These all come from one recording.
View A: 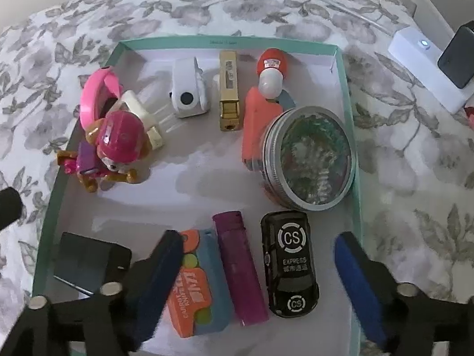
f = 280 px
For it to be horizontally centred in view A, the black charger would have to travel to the left.
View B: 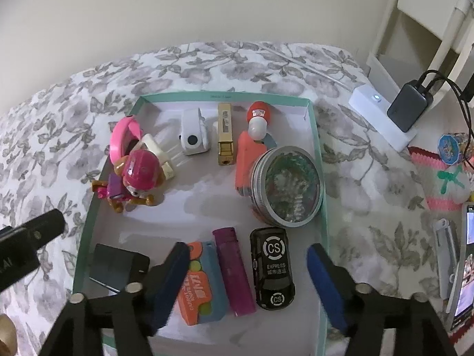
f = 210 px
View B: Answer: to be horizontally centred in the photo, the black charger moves left.
